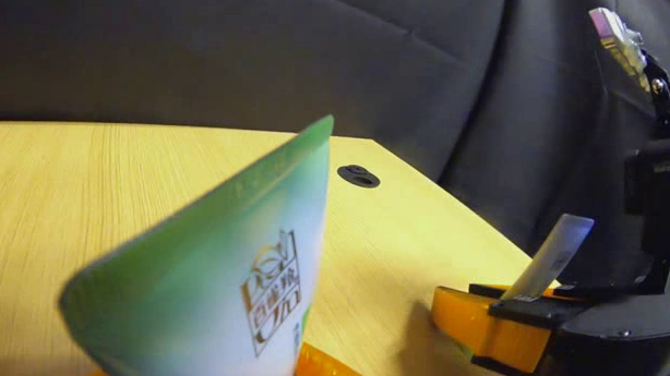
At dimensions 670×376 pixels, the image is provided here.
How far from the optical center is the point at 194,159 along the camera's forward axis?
0.340m

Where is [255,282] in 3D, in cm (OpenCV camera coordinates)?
(-1.4, 2.1, 6.3)

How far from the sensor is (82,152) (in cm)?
27.5

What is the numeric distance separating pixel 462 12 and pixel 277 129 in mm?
390

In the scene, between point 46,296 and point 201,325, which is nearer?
point 201,325

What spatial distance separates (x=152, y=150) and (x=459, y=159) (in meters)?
0.602

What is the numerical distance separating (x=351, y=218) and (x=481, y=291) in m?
0.153

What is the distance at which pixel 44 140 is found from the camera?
0.264 m

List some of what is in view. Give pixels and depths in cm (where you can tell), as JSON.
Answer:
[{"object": "wooden table", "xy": [50, 194], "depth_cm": 20.8}, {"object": "small white tube", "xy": [547, 259]}]

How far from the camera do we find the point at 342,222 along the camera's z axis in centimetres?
33.1

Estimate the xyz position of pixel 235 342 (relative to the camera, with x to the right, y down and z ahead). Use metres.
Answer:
(-0.017, 0.034, 0.059)

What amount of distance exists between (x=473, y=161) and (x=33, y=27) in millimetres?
760

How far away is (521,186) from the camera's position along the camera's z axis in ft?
2.086

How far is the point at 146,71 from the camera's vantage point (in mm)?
321

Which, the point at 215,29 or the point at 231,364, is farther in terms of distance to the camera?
the point at 215,29

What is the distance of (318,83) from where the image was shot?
455mm

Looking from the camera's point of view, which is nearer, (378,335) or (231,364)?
(231,364)

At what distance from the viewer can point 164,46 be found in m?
0.310
